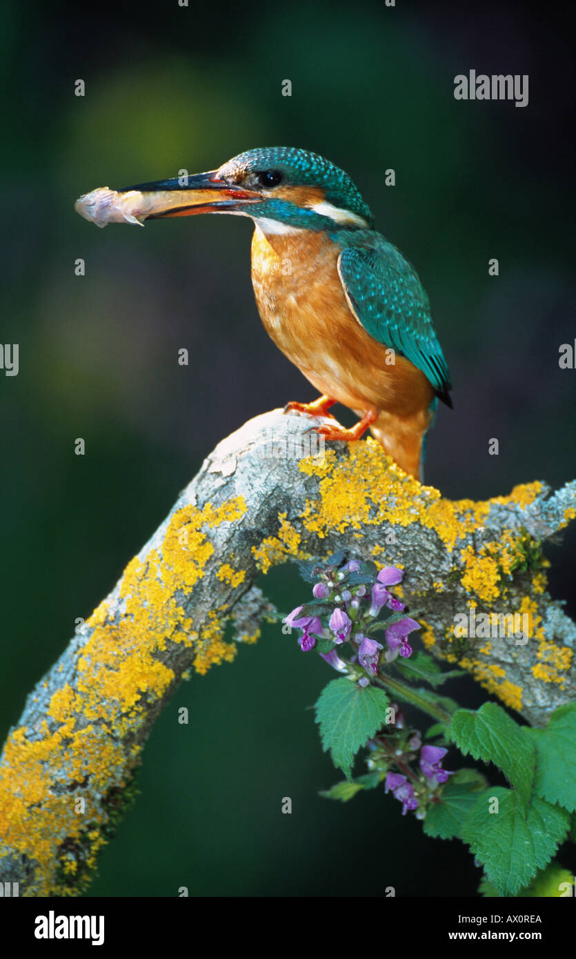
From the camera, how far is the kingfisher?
0.380 metres
